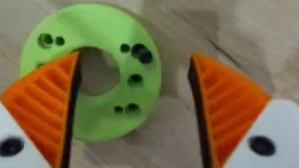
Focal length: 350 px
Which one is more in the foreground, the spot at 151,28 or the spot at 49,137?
The spot at 49,137.
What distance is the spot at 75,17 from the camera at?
20.3 centimetres.
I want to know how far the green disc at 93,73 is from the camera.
23.1 centimetres.
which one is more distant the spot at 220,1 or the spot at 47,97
The spot at 220,1.
